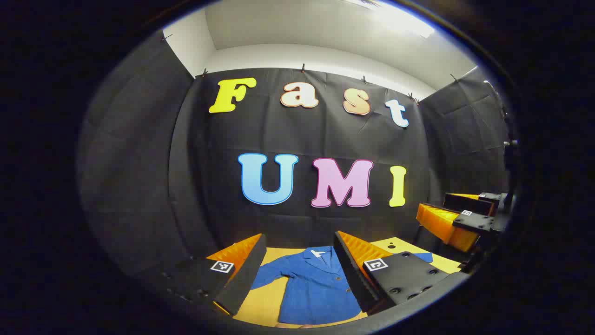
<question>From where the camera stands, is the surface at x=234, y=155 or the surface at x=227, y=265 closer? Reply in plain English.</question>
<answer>The surface at x=227, y=265, by the look of it.</answer>
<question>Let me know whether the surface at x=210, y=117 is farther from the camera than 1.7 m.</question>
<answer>no</answer>
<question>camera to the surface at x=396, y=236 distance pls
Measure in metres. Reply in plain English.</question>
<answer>About 0.845 m.</answer>
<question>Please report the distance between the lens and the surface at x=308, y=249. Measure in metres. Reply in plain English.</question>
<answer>The surface at x=308, y=249 sits about 0.743 m away.</answer>
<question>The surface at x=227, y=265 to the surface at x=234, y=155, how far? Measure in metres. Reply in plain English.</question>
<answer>About 0.838 m apart.</answer>
